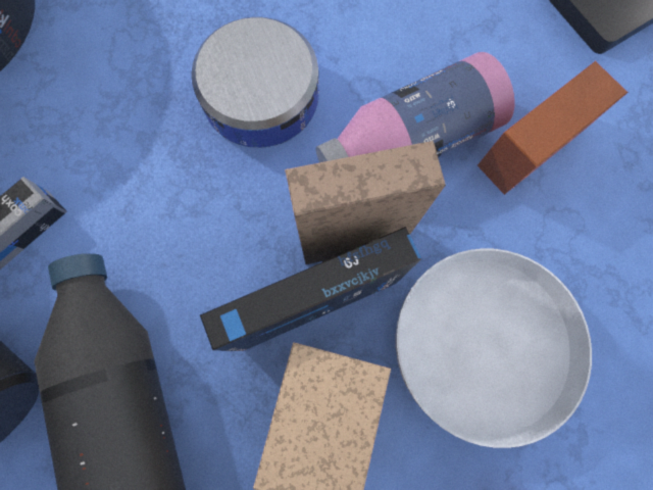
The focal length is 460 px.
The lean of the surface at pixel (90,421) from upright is 81°.
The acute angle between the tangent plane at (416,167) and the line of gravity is 90°.
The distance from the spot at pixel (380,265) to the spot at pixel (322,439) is 3 in.
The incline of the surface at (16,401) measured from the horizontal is 90°.
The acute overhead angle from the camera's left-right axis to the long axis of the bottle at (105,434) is 72°.
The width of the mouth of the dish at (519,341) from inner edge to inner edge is 4 in.
